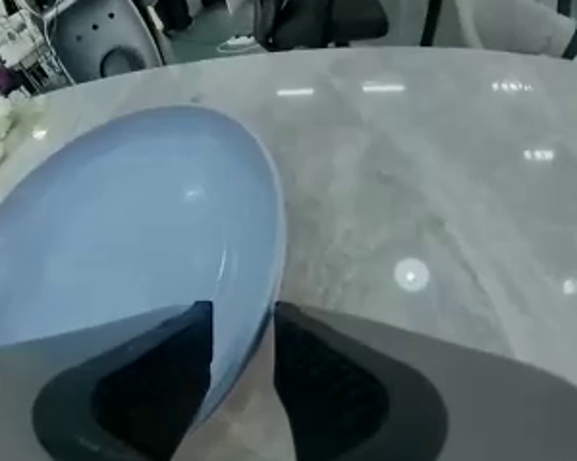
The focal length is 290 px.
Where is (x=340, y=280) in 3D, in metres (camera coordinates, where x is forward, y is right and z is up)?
(0.159, 0.028, -0.027)

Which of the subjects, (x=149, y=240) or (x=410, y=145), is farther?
(x=410, y=145)

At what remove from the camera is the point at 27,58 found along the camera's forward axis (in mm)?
2158

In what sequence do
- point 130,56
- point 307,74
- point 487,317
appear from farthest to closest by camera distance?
point 130,56 > point 307,74 > point 487,317

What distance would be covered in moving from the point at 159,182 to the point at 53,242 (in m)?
0.09

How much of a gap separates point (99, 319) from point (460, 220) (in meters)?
0.21

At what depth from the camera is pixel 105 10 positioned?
61.1 centimetres

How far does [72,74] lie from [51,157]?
2.679 feet

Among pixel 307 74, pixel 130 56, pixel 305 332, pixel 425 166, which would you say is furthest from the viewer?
pixel 130 56

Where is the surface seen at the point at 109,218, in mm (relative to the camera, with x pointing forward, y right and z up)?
(169, -116, 4)

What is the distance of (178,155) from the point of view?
17.1cm

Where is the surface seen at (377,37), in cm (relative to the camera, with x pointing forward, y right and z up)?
(99.4, 38.4, 74.4)

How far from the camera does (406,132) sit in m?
0.21

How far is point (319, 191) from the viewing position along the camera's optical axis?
0.19 m

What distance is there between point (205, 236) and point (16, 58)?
3.92 metres

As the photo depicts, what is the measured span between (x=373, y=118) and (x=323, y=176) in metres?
0.07

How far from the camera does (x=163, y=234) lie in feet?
0.52

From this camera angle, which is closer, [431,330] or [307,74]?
[431,330]

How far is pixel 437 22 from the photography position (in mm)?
997

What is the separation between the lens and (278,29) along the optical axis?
999 mm

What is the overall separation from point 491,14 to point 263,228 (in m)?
0.60

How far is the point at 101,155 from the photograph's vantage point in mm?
181
